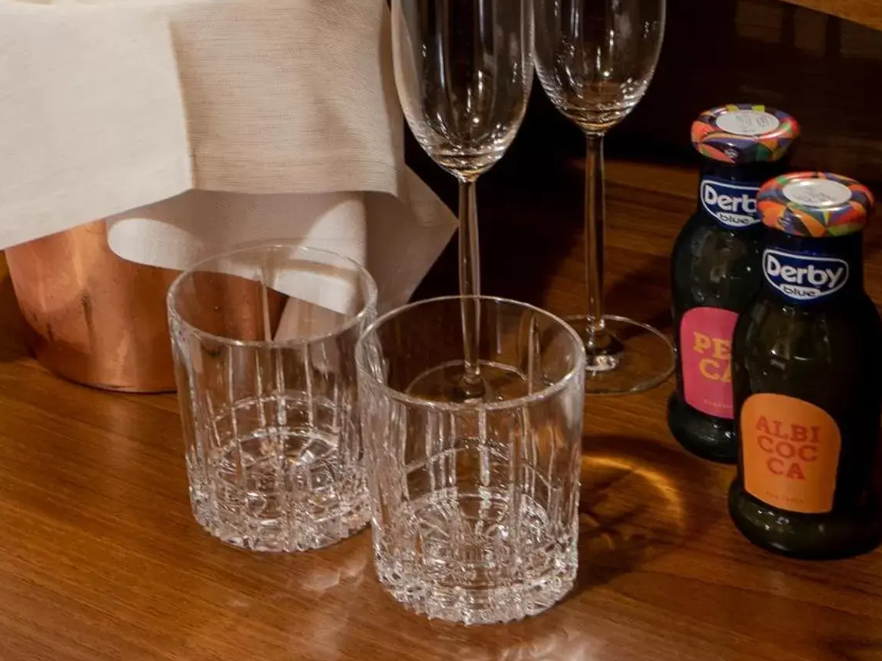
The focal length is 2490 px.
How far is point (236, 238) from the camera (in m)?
1.013
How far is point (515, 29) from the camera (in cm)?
96.8
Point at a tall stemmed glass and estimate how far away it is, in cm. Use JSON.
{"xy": [601, 32], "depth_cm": 101.3}
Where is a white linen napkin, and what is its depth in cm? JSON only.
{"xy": [135, 80], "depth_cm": 97.5}
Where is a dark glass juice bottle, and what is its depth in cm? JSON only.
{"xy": [809, 376], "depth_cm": 91.8}
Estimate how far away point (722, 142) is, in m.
0.964
